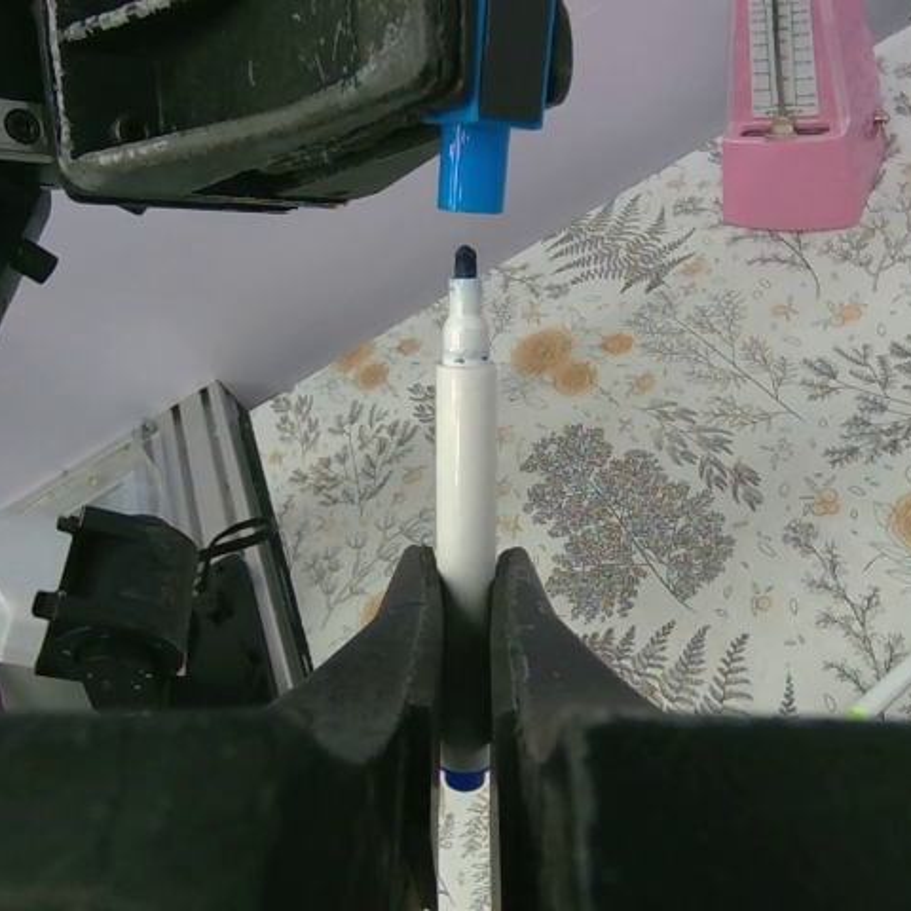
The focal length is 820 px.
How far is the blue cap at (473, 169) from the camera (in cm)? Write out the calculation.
Physical span ~ 1.1 cm
Edges: (470, 213), (477, 124)
Span in pixels = sqrt((477 - 470)**2 + (213 - 124)**2) = 89 px
Depth = focal length * physical span / span in pixels = 820 * 1.1 / 89 = 10.1 cm
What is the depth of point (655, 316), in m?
0.569
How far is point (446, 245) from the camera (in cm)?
71.7
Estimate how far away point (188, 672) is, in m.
0.468
